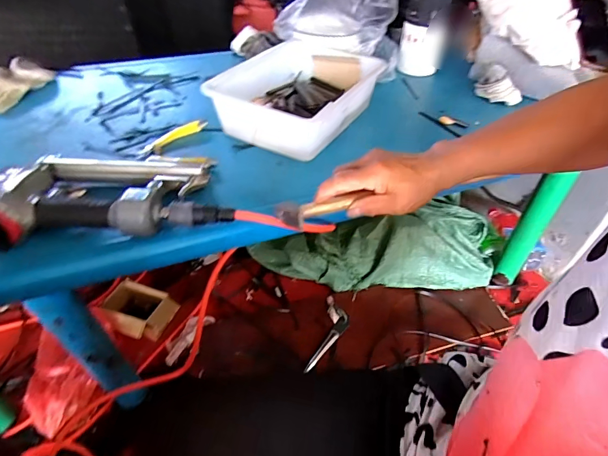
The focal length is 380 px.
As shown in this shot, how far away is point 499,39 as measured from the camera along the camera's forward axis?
73.2 centimetres

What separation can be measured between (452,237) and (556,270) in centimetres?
34.2

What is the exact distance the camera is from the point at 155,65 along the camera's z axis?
83.4 centimetres

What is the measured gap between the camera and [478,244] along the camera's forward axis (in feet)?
3.253

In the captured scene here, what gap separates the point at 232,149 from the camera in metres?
0.595

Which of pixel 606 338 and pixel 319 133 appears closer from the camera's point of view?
pixel 606 338

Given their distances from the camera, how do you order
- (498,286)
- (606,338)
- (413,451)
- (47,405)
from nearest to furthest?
(606,338) → (413,451) → (47,405) → (498,286)

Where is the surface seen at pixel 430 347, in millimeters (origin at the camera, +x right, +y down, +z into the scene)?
(296, 280, 880)

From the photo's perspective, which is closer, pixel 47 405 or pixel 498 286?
pixel 47 405

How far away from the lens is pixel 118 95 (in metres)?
0.734

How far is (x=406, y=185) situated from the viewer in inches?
14.41

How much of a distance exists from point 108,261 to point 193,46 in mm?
2179

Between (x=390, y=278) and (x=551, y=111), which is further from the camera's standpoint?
(x=390, y=278)

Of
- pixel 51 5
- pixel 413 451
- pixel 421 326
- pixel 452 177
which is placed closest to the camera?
pixel 413 451

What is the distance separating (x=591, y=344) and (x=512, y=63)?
2.316 feet

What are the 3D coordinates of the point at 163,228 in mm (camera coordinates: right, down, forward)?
(-165, 1, 450)

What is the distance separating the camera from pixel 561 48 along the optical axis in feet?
2.203

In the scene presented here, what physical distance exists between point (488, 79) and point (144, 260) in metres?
0.683

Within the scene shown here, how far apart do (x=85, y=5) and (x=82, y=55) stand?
160 mm

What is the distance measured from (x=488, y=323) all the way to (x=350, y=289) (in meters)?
0.348

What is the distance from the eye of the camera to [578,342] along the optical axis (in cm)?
18.4

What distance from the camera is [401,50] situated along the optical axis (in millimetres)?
800

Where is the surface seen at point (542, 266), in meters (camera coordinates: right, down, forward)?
(0.679, 0.109, 1.064)
